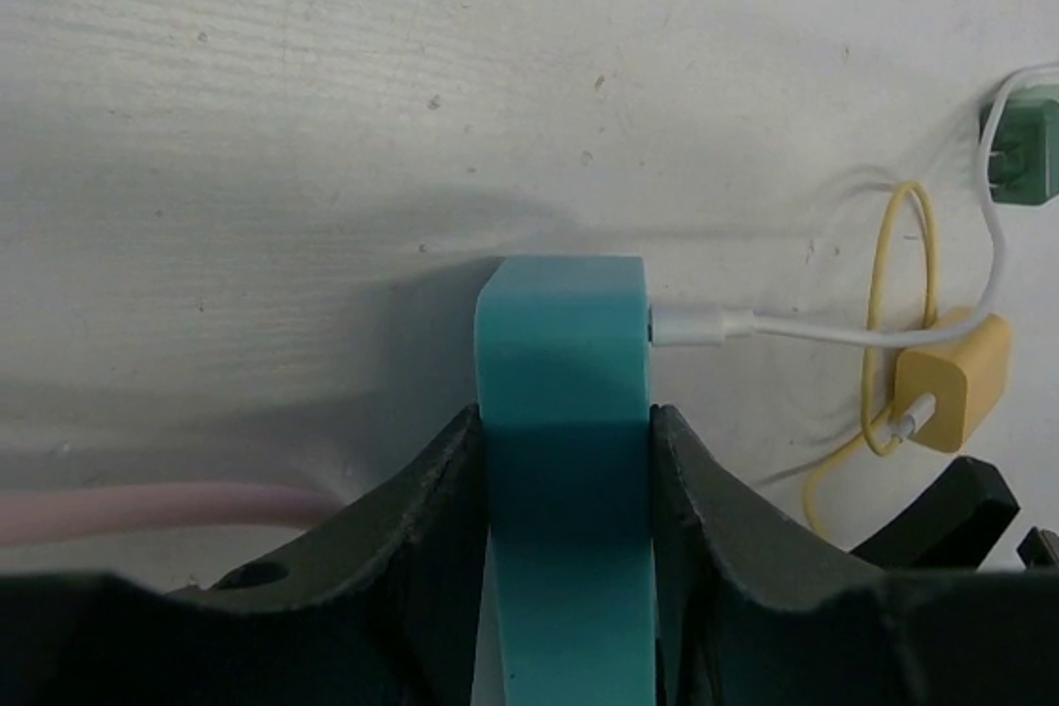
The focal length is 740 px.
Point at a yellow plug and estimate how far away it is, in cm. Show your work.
Position in the image: (963, 372)
Endpoints: (942, 452), (955, 341)
Apparent size = √((955 - 942)² + (452 - 341)²) = 112 px
Real size ≈ 4.3 cm
Distance from the camera = focal length × real size / apparent size = 740 × 4.3 / 112 = 28.4 cm
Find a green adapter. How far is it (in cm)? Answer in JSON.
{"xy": [1042, 138], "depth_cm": 28.7}
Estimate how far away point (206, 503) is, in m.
0.140
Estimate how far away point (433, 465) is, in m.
0.109
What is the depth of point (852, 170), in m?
0.251
